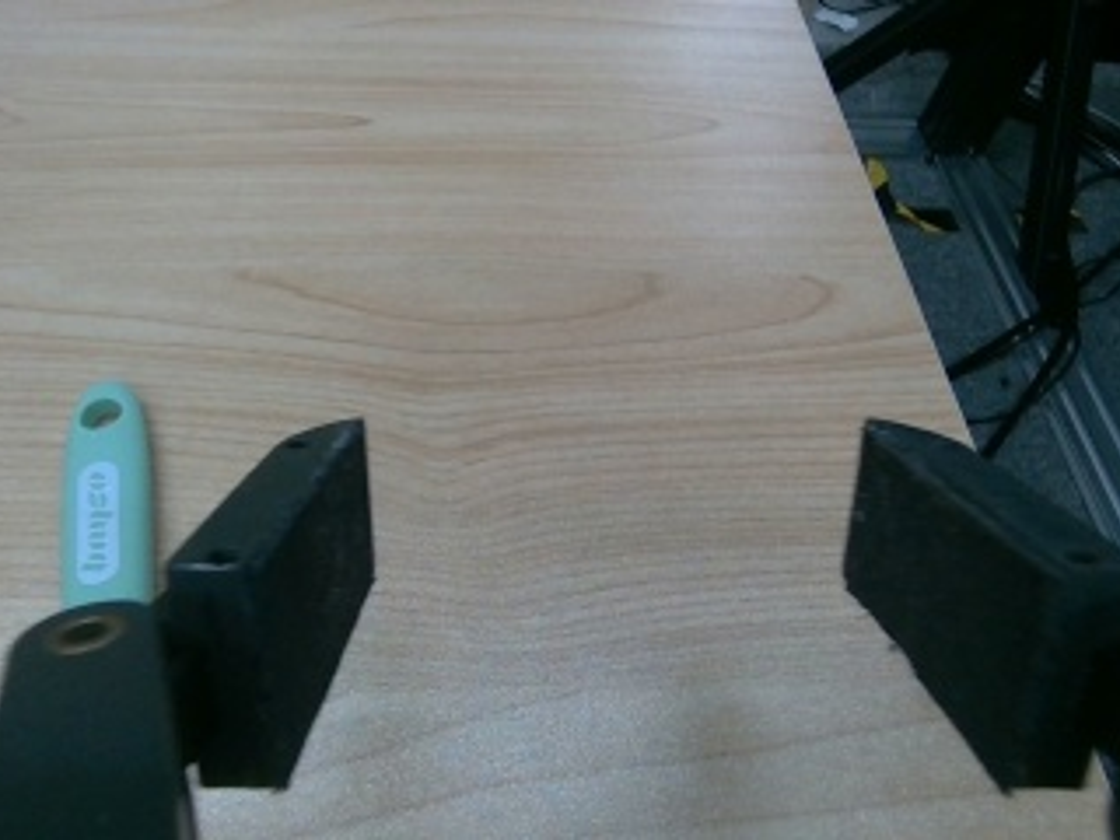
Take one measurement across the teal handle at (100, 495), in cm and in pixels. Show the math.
Actual size ~ 1.5 cm
Opposite edges: (64, 495), (148, 495)
Size in pixels = 148 - 64 = 84 px
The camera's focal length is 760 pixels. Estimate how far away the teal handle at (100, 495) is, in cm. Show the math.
Distance = focal length * actual size / size in pixels = 760 * 1.5 / 84 = 13.6 cm
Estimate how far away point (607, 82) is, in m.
0.223
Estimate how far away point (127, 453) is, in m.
0.143
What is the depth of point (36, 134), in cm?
19.9
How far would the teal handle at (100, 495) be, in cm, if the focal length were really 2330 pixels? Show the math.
Distance = focal length * actual size / size in pixels = 2330 * 1.5 / 84 = 41.6 cm
